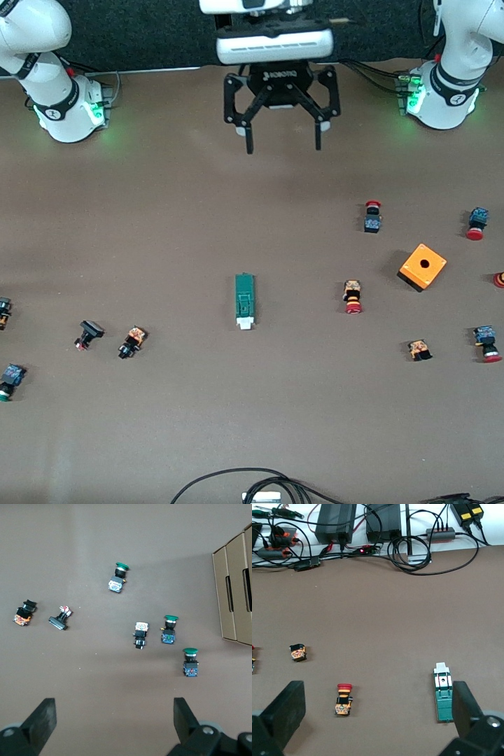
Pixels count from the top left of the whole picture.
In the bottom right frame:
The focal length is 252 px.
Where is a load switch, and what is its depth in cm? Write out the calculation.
Position in the image: (444, 699)
Opposite edges: (441, 662), (446, 722)
Span in pixels = √((446 - 441)² + (722 - 662)²) = 60 px
Physical span ≈ 13.9 cm
Depth = focal length × physical span / span in pixels = 252 × 13.9 / 60 = 58.4 cm
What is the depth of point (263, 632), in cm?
76.8
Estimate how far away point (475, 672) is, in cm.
66.5
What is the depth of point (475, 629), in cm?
71.9
